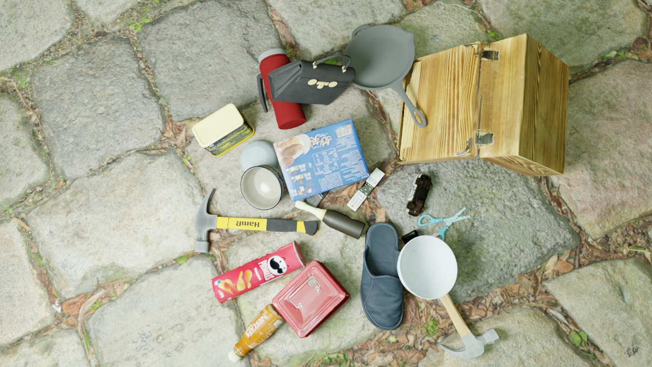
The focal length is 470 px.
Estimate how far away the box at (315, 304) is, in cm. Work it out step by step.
Edges: (285, 320), (334, 277)
True size across the view ≈ 16.2 cm
Size in pixels = sqrt((334 - 285)^2 + (320 - 277)^2) = 65 px
Distance = focal length * true size / size in pixels = 470 * 16.2 / 65 = 117.1 cm
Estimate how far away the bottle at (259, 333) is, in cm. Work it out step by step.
Edges: (277, 311), (230, 360)
True size across the view ≈ 16.7 cm
Size in pixels = sqrt((277 - 230)^2 + (360 - 311)^2) = 68 px
Distance = focal length * true size / size in pixels = 470 * 16.7 / 68 = 115.4 cm
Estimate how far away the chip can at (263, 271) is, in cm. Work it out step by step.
Edges: (213, 291), (301, 252)
True size across the view ≈ 24.2 cm
Size in pixels = sqrt((301 - 213)^2 + (291 - 252)^2) = 96 px
Distance = focal length * true size / size in pixels = 470 * 24.2 / 96 = 118.5 cm
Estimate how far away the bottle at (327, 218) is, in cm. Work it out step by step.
Edges: (295, 202), (362, 232)
True size across the view ≈ 18.7 cm
Size in pixels = sqrt((362 - 295)^2 + (232 - 202)^2) = 73 px
Distance = focal length * true size / size in pixels = 470 * 18.7 / 73 = 120.4 cm
